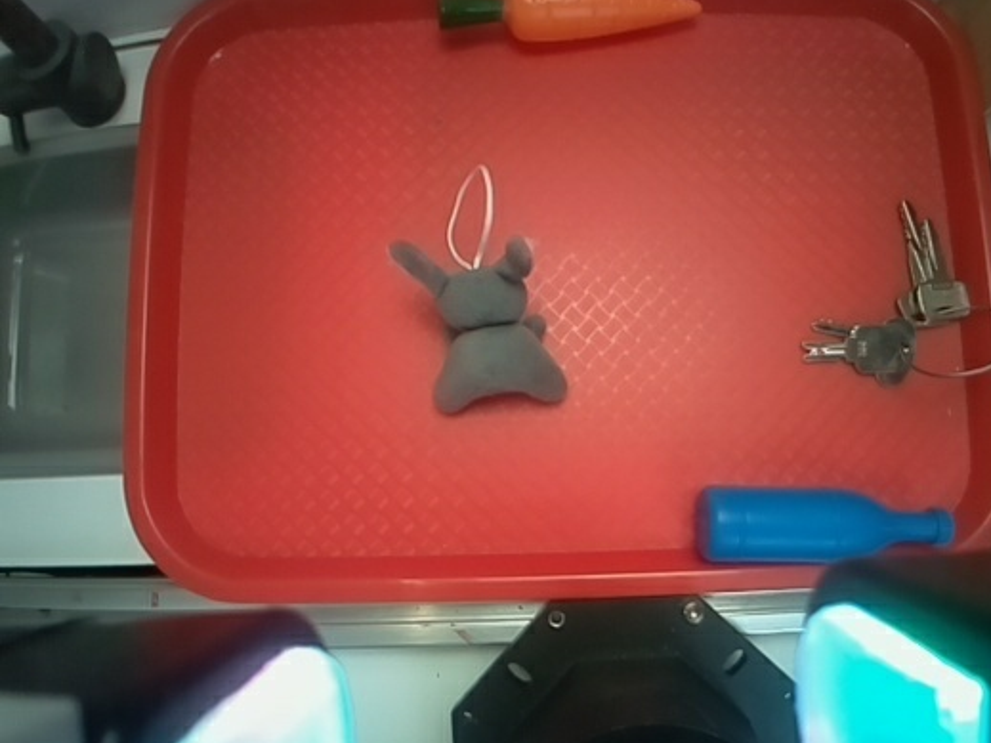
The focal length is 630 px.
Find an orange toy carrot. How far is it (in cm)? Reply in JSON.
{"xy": [573, 6], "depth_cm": 28.6}
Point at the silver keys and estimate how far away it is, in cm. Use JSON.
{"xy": [902, 316], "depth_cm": 29.8}
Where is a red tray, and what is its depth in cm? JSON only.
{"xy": [191, 535], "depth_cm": 27.7}
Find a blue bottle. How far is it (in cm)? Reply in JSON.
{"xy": [820, 524], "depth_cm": 26.2}
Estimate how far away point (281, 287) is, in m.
0.289
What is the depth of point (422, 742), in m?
0.279
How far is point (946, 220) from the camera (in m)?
0.304
